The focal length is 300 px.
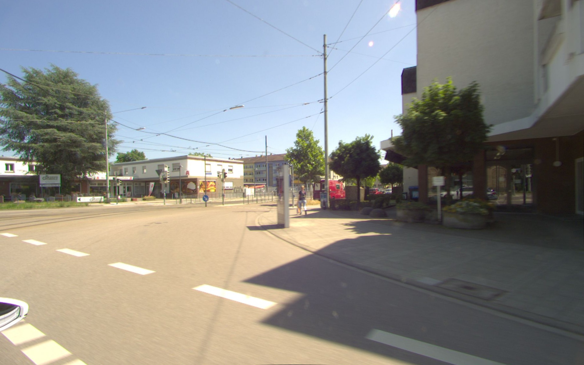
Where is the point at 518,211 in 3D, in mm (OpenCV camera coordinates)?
(10089, 991, 13346)

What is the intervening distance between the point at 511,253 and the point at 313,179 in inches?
920

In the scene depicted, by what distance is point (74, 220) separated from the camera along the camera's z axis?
1547 cm

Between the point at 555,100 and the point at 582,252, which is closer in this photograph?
the point at 582,252

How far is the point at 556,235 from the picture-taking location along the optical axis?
8028 mm

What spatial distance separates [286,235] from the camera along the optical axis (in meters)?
9.83

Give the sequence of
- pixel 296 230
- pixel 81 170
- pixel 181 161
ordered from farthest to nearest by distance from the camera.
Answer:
pixel 181 161
pixel 81 170
pixel 296 230

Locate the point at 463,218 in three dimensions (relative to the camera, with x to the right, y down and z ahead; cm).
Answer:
(520, 89, 909)

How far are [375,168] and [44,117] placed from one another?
43.4 metres

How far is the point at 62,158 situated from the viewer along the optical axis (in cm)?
4054

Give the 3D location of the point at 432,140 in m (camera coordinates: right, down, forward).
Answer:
(4.59, -1.49, 9.78)

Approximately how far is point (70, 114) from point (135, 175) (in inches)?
729

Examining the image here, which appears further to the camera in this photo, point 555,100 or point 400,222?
point 400,222

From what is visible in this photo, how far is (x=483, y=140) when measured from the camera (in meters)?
9.43

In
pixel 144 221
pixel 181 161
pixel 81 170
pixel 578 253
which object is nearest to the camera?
pixel 578 253

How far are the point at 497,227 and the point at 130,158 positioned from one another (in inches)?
2969

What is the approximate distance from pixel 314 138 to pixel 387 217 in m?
17.1

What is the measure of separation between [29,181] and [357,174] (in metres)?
53.4

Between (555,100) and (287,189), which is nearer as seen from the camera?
(555,100)

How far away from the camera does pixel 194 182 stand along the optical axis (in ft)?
171

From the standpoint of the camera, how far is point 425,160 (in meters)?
10.1

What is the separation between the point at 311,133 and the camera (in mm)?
28596

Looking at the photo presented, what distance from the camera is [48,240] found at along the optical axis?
30.9 feet
